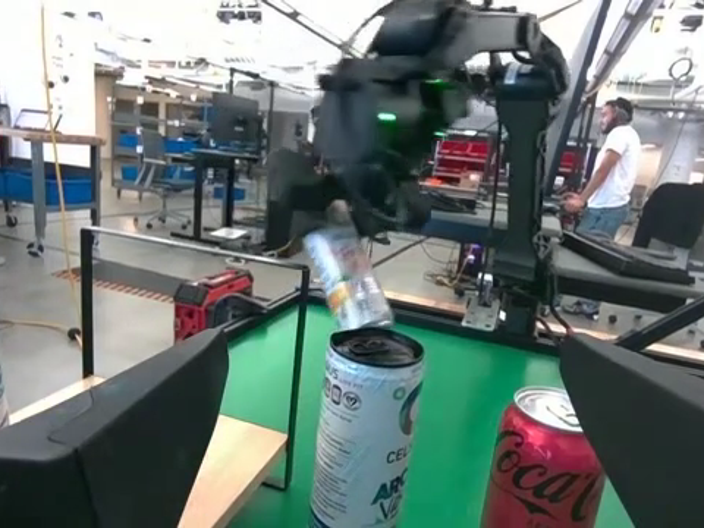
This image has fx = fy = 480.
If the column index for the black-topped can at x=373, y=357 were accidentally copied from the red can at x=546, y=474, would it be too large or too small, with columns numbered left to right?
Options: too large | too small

too large

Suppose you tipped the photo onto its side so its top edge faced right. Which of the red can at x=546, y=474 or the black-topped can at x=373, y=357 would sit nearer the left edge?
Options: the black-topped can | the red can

the red can

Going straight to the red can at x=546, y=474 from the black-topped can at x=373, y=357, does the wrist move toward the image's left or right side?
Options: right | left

right

